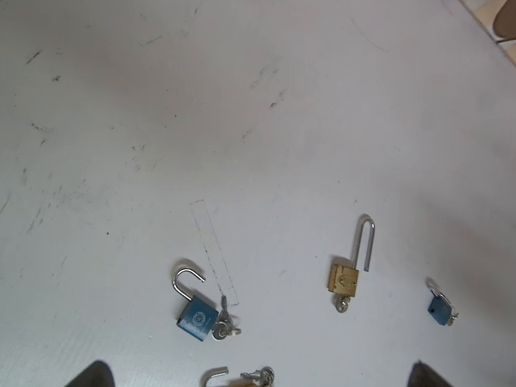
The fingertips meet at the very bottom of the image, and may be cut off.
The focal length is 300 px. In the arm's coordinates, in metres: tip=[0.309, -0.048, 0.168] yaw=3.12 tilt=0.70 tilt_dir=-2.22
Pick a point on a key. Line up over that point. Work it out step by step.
Key: at (343, 304)
Going straight down, the gripper lands at: (169, 297)
Error right in the picture: about 0.166 m
Error up in the picture: about -0.018 m
Picture right, in the arm's axes = (cos(yaw), sin(yaw)) = (cos(3.12), sin(3.12)) = (-1.000, 0.022)
Picture up, in the arm's axes = (-sin(yaw), cos(yaw)) = (-0.022, -1.000)
Move = error right * picture right + error up * picture up = 0.166 * (-1.000, 0.022) + (-0.018) * (-0.022, -1.000) = (-0.166, 0.022) m
New position = tip + move = (0.309, -0.048) + (-0.166, 0.022) = (0.143, -0.026) m
Length of the move = sqrt((-0.166)^2 + 0.022^2) = 0.167 m
Lined up before moving (within 0.02 m)? 0.167 >= 0.02, so no
